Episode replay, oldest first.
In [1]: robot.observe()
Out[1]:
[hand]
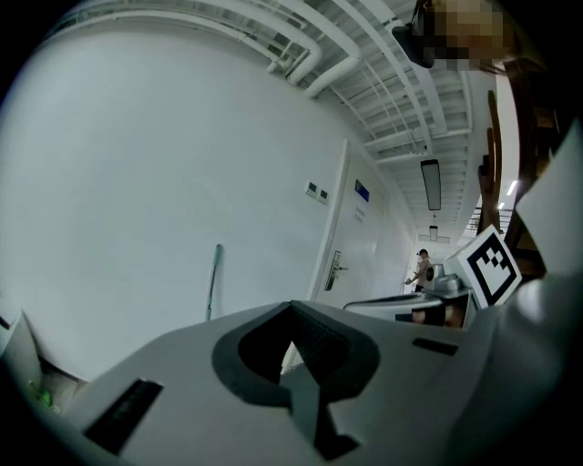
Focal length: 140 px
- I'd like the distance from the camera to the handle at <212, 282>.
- 0.569 m
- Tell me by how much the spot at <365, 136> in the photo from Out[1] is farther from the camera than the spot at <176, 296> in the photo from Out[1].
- 0.812 m
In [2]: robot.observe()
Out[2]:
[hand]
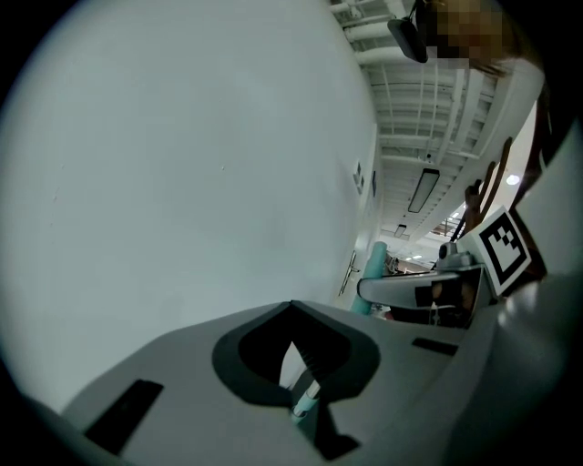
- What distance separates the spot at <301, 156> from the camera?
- 0.266 m
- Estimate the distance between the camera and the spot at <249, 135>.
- 0.167 m
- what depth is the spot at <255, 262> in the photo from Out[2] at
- 0.231 m
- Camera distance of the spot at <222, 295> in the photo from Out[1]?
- 0.616 m
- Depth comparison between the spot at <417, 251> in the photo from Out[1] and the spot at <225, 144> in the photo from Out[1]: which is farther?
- the spot at <417, 251> in the photo from Out[1]
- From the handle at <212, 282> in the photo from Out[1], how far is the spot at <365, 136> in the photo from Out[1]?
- 1.977 m
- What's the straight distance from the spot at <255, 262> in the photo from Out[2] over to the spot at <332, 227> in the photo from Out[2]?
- 0.329 m
